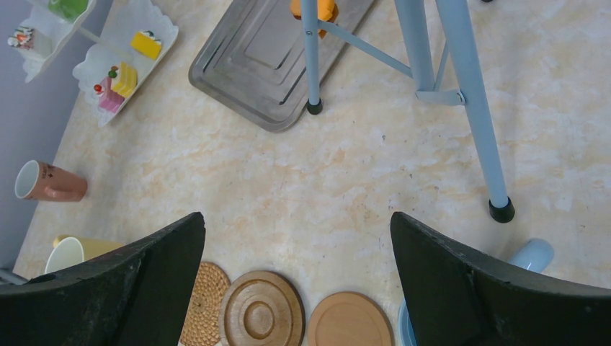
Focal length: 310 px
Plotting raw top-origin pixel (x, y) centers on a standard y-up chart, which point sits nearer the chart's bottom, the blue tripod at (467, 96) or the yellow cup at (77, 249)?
the blue tripod
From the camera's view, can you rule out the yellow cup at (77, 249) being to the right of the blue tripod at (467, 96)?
yes
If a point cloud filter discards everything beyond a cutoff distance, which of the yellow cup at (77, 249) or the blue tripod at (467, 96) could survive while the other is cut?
the blue tripod
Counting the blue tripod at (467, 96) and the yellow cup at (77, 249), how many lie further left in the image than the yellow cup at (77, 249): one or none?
none
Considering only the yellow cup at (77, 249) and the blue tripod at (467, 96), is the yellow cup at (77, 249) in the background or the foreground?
the background
